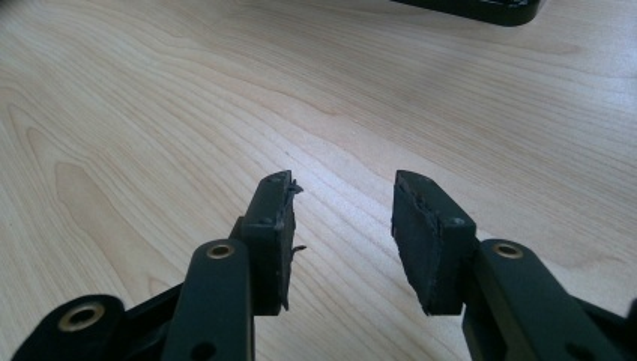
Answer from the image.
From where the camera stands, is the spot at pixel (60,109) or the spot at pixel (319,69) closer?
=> the spot at pixel (319,69)
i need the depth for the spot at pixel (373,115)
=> about 17.8cm
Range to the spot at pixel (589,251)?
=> about 12.3cm
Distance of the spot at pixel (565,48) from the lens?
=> about 16.7cm
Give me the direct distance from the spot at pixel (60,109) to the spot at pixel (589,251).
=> about 34.1cm
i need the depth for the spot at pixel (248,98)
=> about 20.7cm
